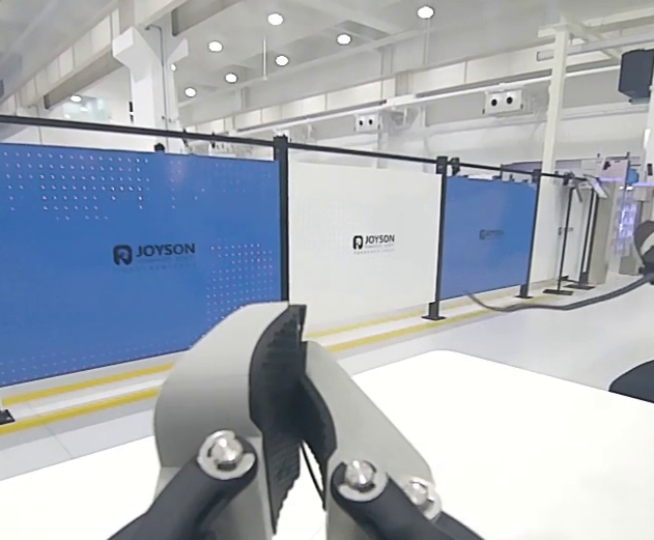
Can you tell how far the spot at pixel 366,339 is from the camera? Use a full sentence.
The depth of the spot at pixel 366,339 is 120.5 inches.
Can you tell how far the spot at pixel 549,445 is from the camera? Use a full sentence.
The depth of the spot at pixel 549,445 is 19.7 inches.
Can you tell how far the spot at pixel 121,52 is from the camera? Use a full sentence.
The depth of the spot at pixel 121,52 is 230.1 inches.
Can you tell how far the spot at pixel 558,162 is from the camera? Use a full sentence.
The depth of the spot at pixel 558,162 is 210.5 inches.
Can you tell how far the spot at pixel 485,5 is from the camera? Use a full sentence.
The depth of the spot at pixel 485,5 is 231.1 inches.
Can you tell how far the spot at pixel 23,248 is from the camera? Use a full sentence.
The depth of the spot at pixel 23,248 is 66.7 inches.
